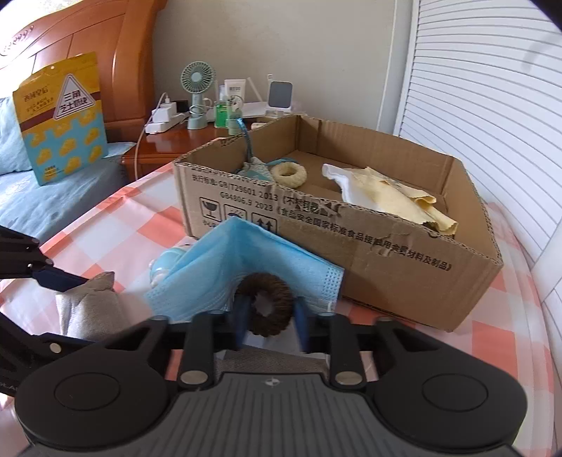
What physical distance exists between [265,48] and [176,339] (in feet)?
3.064

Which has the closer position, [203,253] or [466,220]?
[203,253]

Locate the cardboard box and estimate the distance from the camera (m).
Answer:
(351, 243), 0.159 m

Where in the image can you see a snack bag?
[61, 116]

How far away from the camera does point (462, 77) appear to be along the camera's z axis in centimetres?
40.1

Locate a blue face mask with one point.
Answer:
(242, 271)

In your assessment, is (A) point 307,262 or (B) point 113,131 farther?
(B) point 113,131

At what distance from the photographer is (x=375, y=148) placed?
340mm

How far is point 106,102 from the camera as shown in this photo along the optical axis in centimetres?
64.1

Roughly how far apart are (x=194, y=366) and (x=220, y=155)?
22.0cm

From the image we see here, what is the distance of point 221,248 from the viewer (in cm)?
16.2

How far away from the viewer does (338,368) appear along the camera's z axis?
61 mm

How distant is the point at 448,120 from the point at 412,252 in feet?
1.936

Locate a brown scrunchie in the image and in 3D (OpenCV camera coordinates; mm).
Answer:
(269, 304), at (-2, 33, 134)

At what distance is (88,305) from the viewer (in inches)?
5.82

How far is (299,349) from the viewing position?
0.161 m

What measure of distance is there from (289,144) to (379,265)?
0.888ft

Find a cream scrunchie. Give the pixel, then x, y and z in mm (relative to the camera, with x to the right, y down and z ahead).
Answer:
[290,174], at (21, -78, 299)

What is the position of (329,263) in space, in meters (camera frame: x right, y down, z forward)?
(0.036, 0.014, 0.162)

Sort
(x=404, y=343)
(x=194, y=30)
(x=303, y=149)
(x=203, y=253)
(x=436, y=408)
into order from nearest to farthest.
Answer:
(x=436, y=408) < (x=404, y=343) < (x=203, y=253) < (x=303, y=149) < (x=194, y=30)

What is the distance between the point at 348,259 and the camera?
16.7 centimetres

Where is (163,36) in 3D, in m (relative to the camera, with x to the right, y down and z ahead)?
(-0.393, -0.739, 0.669)
